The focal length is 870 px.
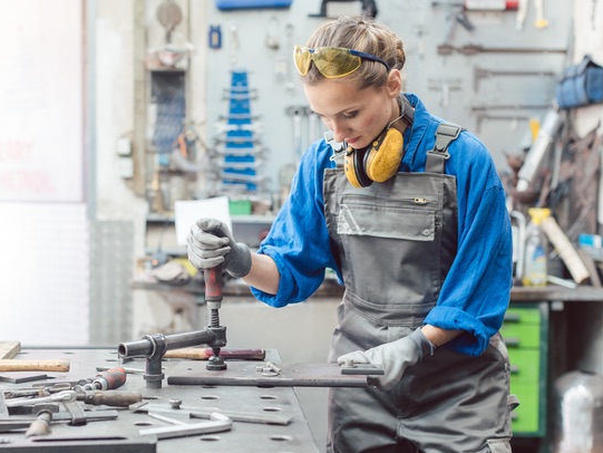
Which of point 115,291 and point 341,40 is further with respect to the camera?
point 115,291

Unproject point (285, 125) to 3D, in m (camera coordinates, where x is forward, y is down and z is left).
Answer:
(4.22, -0.49, 0.08)

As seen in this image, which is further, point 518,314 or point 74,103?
point 74,103

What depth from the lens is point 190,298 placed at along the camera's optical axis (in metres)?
4.14

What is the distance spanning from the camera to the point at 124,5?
4.16 metres

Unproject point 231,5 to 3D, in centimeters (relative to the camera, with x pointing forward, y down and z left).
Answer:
(414, -105, 33)

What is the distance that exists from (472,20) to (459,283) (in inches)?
110

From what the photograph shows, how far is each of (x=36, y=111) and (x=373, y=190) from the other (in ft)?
9.84

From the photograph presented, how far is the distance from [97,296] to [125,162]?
0.66 meters

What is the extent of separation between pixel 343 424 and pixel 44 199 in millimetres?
2989

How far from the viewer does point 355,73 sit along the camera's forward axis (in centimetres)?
165

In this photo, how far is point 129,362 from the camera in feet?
6.07

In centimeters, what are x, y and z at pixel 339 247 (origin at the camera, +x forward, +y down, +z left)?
(196, 5, -8)

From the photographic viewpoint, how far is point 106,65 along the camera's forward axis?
4175mm

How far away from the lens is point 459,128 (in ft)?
5.88

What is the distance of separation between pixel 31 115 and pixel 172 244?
100 cm

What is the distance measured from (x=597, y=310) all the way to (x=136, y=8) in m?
2.56

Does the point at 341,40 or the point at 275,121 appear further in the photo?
the point at 275,121

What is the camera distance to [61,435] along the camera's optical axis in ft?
4.17

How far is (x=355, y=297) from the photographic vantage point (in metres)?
1.89

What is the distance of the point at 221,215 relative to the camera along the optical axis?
10.0ft

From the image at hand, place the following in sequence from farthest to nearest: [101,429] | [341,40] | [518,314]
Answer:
[518,314]
[341,40]
[101,429]

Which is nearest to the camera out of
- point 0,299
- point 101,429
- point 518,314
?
point 101,429
